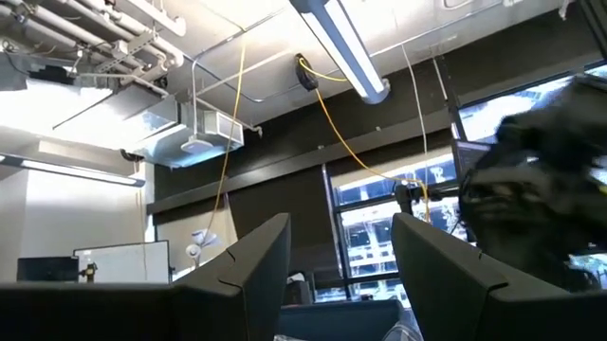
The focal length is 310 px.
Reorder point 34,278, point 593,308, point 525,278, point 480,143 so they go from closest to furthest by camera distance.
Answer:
point 593,308 → point 525,278 → point 480,143 → point 34,278

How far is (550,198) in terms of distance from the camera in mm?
319

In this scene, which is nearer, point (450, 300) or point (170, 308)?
point (170, 308)

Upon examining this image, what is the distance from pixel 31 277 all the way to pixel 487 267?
310.3cm

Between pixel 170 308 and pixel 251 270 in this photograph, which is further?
pixel 251 270

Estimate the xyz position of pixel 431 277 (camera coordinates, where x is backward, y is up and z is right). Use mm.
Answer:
(-74, -25, 30)

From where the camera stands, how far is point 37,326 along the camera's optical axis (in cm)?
3.7

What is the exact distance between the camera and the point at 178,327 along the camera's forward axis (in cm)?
3.7

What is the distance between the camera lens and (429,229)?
85mm

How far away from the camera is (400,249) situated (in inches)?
3.65

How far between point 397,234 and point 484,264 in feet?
0.103

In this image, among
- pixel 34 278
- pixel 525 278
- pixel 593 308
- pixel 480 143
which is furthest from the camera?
pixel 34 278

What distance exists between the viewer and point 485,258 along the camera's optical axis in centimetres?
6.8

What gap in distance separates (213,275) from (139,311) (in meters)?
0.027

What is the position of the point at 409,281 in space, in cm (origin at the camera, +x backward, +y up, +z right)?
(-8.8, -3.1, 3.0)

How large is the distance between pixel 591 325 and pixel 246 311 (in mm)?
52

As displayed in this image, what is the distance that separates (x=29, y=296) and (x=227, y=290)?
0.028 metres

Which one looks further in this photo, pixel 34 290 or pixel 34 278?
pixel 34 278

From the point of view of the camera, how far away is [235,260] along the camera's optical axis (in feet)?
0.224

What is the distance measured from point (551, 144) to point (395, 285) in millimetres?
2966

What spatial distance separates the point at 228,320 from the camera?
0.051 metres

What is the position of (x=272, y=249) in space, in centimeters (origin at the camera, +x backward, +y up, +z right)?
(-7.7, -1.9, -0.8)

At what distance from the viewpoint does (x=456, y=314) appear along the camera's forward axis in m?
0.064
